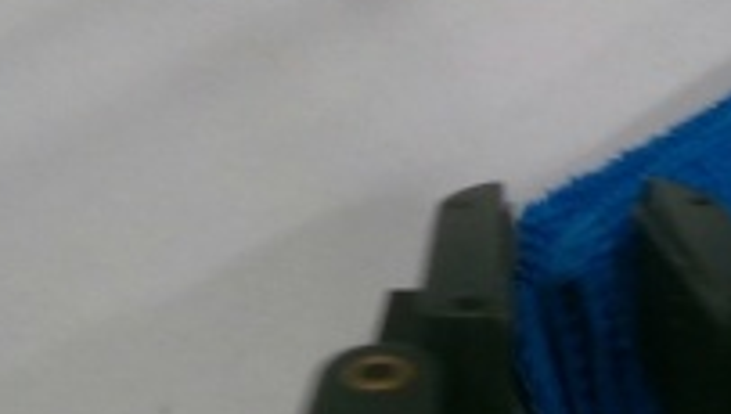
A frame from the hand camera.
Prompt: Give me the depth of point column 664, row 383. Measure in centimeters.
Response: The distance between the lens and point column 664, row 383 is 7.8 cm.

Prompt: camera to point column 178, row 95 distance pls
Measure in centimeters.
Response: Point column 178, row 95 appears at a camera distance of 12.6 cm.

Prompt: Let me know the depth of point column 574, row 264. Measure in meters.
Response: The depth of point column 574, row 264 is 0.089 m.

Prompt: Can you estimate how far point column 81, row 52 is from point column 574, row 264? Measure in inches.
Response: The distance separating point column 574, row 264 and point column 81, row 52 is roughly 3.3 in.

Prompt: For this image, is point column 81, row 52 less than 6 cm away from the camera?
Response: Nope

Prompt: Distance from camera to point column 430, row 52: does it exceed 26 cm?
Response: Nope

